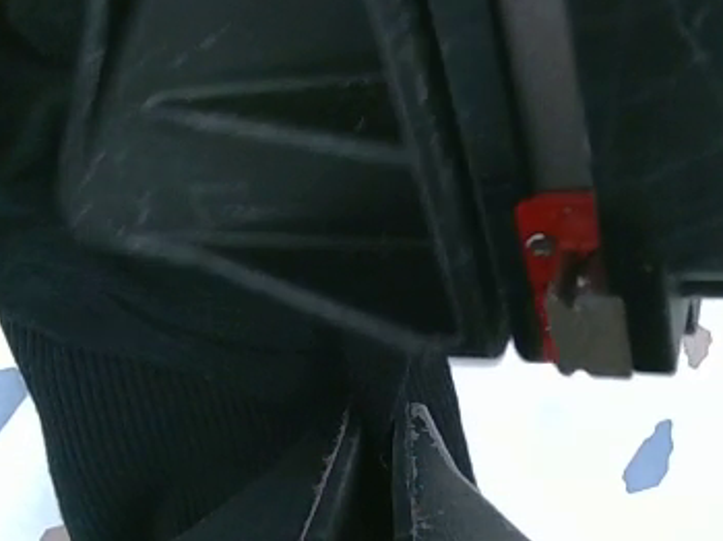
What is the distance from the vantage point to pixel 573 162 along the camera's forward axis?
0.066 meters

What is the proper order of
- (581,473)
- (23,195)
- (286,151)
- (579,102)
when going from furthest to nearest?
(581,473) → (23,195) → (286,151) → (579,102)

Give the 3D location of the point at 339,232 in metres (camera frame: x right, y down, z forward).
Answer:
(-0.002, -0.004, 0.095)

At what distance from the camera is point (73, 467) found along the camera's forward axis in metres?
0.153

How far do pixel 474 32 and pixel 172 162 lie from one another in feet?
0.167

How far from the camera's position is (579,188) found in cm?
6.8

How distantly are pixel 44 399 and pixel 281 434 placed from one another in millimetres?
45

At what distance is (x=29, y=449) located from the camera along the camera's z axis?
15.8 centimetres

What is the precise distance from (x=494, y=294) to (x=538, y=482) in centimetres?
11.8

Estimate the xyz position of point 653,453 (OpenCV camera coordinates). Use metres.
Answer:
(0.071, 0.044, 0.190)

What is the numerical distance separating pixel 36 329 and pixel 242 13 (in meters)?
0.087

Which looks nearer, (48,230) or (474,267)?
(474,267)

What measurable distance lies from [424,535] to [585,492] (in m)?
0.115

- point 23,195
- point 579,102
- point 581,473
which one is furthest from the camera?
point 581,473

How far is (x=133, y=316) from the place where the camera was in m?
0.146

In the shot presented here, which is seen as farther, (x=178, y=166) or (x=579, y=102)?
(x=178, y=166)

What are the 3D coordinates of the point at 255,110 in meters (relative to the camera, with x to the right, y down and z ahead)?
(-0.012, -0.018, 0.092)

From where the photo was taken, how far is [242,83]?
0.093 m

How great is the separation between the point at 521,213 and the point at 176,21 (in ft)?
0.153

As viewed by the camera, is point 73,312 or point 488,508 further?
point 73,312

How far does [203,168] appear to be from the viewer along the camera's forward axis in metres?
0.100

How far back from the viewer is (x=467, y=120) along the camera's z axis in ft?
0.223

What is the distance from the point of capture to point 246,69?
92mm
